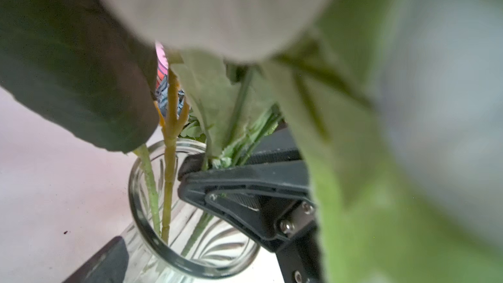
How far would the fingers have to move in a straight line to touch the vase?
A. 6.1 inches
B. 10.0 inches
B. 10.0 inches
